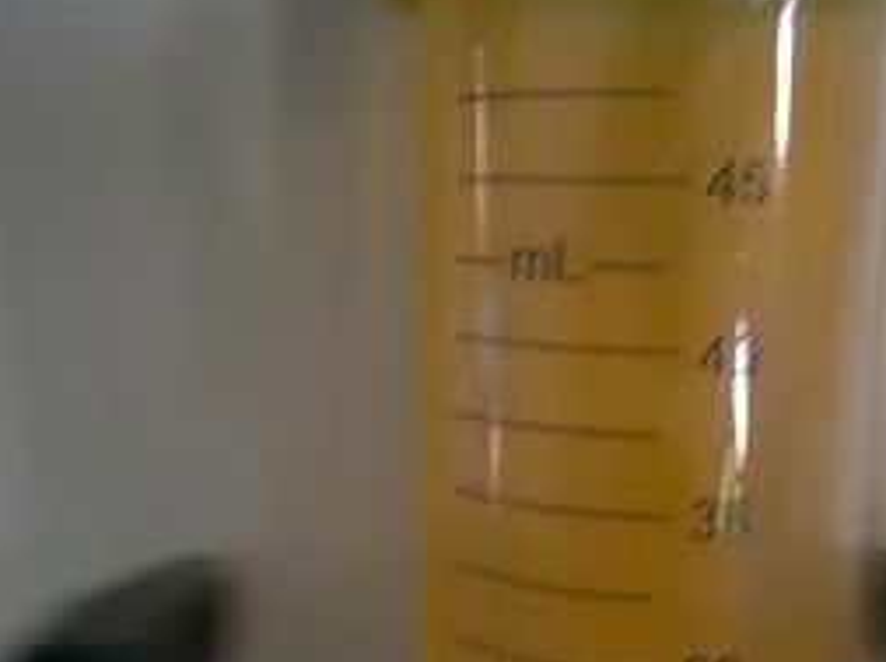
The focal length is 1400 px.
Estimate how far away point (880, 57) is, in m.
0.085
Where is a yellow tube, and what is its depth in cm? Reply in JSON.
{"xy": [649, 141], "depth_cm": 8.3}
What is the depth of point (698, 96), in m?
0.081
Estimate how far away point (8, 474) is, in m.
0.112
